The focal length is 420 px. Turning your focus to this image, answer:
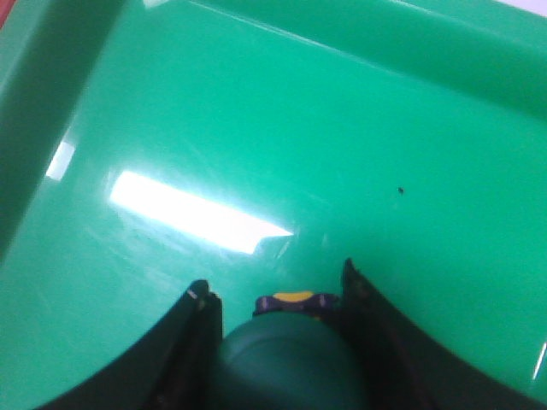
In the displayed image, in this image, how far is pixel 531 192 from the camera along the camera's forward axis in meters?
0.175

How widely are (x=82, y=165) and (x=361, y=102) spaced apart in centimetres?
12.5

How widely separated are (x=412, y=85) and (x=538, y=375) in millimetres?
125

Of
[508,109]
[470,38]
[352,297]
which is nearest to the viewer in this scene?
[352,297]

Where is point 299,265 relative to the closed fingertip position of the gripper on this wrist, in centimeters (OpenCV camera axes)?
(0.9, -0.3, 5.9)

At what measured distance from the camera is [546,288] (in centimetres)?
16.9

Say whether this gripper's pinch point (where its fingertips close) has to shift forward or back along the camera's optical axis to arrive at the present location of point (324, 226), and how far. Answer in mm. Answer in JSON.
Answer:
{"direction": "forward", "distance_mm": 61}

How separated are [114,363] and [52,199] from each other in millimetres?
131

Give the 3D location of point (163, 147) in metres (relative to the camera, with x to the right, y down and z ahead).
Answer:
(-0.047, -0.021, 0.186)

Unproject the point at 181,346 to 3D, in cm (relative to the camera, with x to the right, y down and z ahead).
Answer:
(-1.8, 3.1, 8.6)

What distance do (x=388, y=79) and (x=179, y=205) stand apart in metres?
0.106

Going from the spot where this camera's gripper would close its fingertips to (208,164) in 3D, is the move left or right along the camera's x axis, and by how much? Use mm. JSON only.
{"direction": "left", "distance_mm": 30}

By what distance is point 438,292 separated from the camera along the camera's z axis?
0.171 metres

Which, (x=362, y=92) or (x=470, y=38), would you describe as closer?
(x=470, y=38)

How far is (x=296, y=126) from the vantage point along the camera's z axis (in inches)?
7.24

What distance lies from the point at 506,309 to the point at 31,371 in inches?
7.67

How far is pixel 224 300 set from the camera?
175 millimetres

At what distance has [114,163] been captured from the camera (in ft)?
0.609

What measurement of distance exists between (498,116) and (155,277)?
0.161 m

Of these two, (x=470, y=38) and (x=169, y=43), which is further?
(x=169, y=43)

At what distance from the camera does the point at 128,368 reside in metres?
0.073

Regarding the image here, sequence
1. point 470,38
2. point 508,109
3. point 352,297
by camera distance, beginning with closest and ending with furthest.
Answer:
point 352,297 → point 470,38 → point 508,109

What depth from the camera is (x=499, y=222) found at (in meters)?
0.173

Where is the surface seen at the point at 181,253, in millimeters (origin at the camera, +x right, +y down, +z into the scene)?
(-38, 25, 179)

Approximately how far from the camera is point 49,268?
0.181m

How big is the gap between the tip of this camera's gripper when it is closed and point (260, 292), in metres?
0.060

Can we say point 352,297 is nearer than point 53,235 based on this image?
Yes
